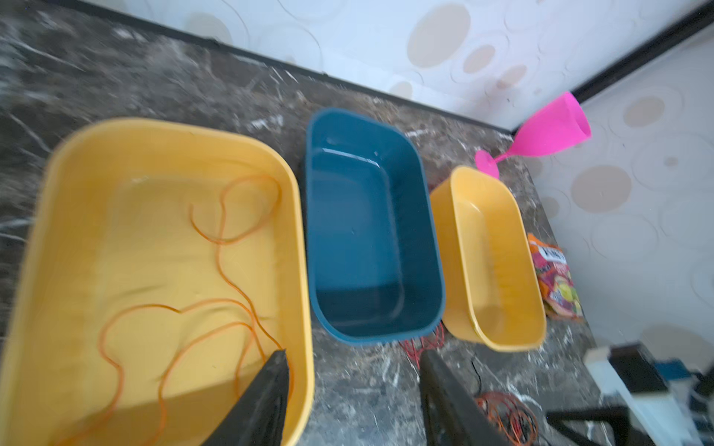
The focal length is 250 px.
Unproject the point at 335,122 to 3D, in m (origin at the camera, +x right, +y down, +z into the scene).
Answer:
(-0.022, -0.115, 0.309)

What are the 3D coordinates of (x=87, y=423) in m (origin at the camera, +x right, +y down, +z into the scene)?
(-0.185, 0.131, 0.173)

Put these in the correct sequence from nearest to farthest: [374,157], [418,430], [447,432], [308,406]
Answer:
[447,432] → [308,406] → [418,430] → [374,157]

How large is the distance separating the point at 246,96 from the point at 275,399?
335mm

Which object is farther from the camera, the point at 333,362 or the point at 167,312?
the point at 333,362

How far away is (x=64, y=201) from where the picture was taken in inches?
6.50

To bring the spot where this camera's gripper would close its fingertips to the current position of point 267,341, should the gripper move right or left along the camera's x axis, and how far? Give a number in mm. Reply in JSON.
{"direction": "left", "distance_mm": 82}

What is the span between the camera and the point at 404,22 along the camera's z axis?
38.4cm

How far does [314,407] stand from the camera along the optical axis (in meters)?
0.25

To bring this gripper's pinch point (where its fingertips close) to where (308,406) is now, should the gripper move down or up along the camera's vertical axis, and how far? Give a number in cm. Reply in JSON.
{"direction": "down", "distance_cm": 7.7}

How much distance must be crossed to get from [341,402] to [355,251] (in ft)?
0.50

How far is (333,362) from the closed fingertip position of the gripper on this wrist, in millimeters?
197

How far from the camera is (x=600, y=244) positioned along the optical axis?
58.1 centimetres

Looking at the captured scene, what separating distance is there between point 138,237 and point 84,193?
1.90 inches

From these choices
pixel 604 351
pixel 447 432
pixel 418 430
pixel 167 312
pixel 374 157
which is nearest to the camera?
pixel 447 432

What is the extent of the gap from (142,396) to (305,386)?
126 mm

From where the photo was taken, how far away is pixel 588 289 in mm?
600

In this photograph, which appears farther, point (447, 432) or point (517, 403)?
point (517, 403)

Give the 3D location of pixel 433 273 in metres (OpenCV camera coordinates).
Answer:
(0.095, 0.056, 0.297)

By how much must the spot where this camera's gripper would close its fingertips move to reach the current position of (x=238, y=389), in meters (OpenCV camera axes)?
(-0.100, 0.086, 0.125)

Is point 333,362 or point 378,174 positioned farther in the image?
point 378,174

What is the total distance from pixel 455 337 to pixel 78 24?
1.825 feet

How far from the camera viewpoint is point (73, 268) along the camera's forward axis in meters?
0.17

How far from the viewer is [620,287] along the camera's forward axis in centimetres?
55.4

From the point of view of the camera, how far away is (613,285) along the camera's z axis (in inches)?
22.13

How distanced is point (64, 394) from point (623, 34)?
0.89 meters

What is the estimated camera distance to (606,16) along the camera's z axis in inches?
17.05
